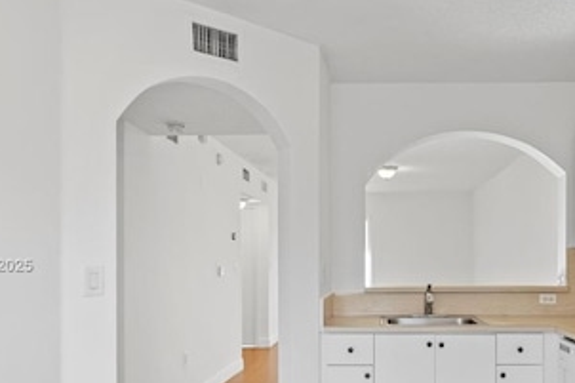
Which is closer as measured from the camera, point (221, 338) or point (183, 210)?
point (183, 210)

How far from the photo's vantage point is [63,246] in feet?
8.26

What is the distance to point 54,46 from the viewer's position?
258 centimetres

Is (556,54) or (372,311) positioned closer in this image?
(556,54)

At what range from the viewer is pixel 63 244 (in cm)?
252

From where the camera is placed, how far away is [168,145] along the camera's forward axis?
491cm

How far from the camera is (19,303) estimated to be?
2.24 meters

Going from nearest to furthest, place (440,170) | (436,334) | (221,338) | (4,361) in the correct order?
(4,361)
(436,334)
(221,338)
(440,170)

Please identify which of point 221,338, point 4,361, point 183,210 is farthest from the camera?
point 221,338

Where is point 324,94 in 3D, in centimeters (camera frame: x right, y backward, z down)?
(25, -371, -58)

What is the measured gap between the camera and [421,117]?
395 centimetres

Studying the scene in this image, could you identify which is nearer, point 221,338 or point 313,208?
point 313,208

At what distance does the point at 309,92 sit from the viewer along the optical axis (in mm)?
3394

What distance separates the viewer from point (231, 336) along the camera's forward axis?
6426 millimetres

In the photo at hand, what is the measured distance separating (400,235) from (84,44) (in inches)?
371

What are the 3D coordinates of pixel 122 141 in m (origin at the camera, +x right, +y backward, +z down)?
(-1.01, -4.06, -0.29)

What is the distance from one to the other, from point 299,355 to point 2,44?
6.38ft

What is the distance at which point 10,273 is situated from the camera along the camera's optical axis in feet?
7.24

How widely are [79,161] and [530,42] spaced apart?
2.36m

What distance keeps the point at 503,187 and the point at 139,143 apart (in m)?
6.00

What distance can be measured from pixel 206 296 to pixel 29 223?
11.3 feet

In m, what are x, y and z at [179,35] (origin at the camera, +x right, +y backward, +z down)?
(-0.46, -2.94, -0.70)

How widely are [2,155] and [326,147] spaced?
1.95 meters
